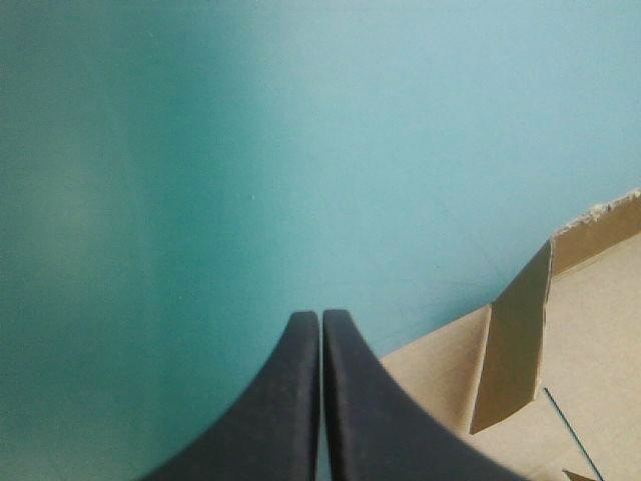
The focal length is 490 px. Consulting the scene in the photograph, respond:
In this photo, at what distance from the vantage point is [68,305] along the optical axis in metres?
0.307

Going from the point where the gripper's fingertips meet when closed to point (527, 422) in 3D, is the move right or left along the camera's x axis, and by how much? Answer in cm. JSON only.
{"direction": "right", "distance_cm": 12.4}

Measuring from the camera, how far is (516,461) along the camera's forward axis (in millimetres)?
288

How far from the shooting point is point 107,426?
0.280 metres

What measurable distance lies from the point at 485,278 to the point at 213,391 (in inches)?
7.59

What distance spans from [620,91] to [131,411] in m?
0.451

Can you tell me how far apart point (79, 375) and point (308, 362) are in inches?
9.83

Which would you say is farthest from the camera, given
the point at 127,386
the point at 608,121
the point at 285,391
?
the point at 608,121

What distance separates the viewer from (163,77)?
1.278 ft

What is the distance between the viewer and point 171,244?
0.331 meters

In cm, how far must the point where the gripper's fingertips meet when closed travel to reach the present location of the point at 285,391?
4.0

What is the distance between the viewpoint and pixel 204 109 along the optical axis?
380mm

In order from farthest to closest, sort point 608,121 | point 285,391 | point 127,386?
point 608,121
point 127,386
point 285,391

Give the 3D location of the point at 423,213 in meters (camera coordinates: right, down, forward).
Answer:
(0.077, -0.001, 0.359)

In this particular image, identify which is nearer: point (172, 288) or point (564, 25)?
point (172, 288)

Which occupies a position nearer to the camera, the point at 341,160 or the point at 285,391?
the point at 285,391

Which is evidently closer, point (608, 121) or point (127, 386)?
point (127, 386)

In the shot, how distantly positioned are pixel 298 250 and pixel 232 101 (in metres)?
0.134

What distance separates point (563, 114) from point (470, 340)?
216 mm

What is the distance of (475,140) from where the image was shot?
0.393 m

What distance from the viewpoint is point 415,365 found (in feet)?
1.014

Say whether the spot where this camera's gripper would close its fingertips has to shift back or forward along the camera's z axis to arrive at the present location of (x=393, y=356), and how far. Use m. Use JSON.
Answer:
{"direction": "forward", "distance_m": 0.191}

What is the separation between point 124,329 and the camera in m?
0.304

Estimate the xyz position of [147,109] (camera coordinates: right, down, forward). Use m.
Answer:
(-0.127, -0.080, 0.375)

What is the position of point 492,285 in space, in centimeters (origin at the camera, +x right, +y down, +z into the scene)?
(12.0, 4.7, 34.0)

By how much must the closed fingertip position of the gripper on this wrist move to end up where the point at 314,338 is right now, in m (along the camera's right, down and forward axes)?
(-0.002, -0.007, -0.020)

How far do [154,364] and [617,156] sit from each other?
1.237 ft
